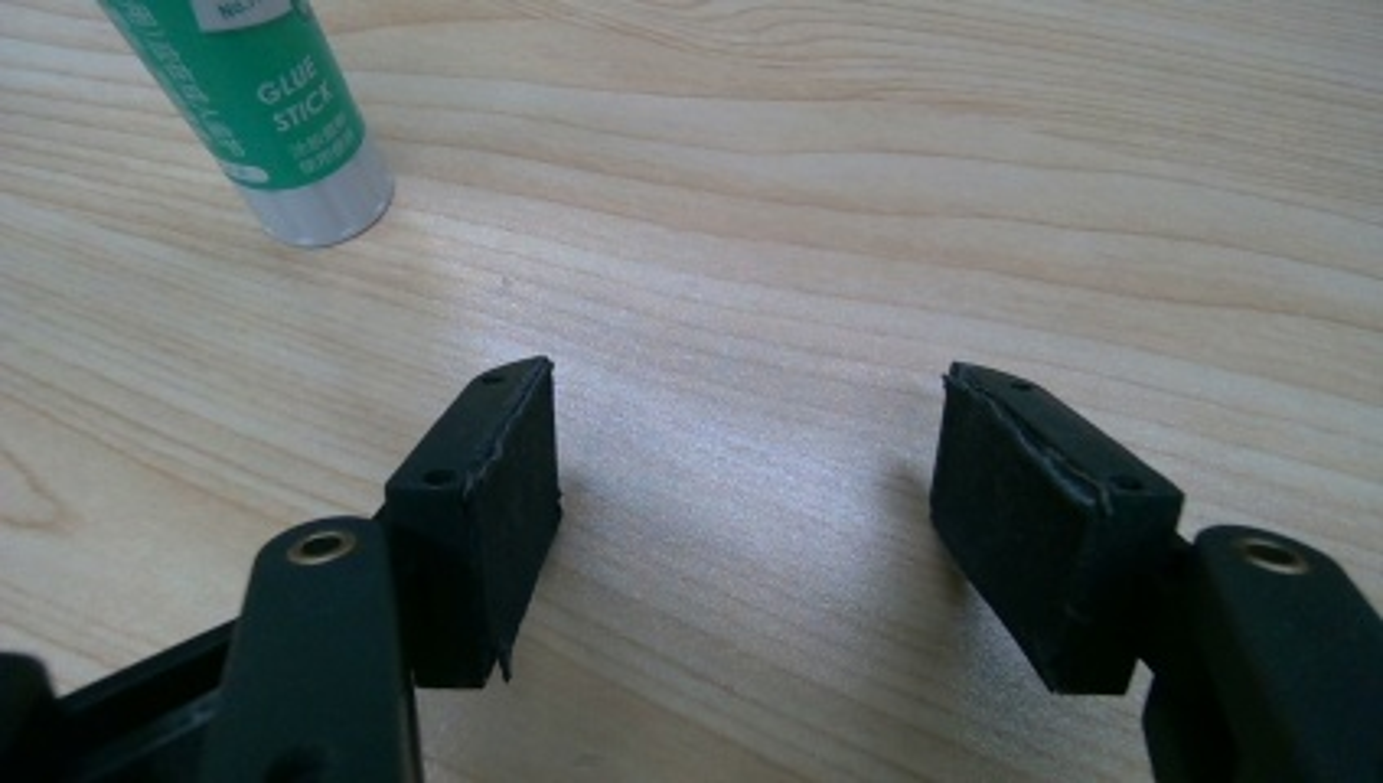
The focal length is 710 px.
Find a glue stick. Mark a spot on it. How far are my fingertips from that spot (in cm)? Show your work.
Where the fingertips would meet: at (746, 432), depth ~ 11.2 cm
Glue stick: at (259, 106), depth ~ 10.7 cm
Forward = object depth - fingertip depth = 10.7 - 11.2 = -0.5 cm
Right of the fingertips ~ -7.4 cm
Down from the fingertips ~ -5.0 cm
Straight-line distance = sqrt(forward**2 + right**2 + down**2) = sqrt((-0.5)**2 + (-7.4)**2 + (-5.0)**2) = 8.9 cm
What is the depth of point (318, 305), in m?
0.124
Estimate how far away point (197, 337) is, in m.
0.121
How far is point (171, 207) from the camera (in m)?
0.136
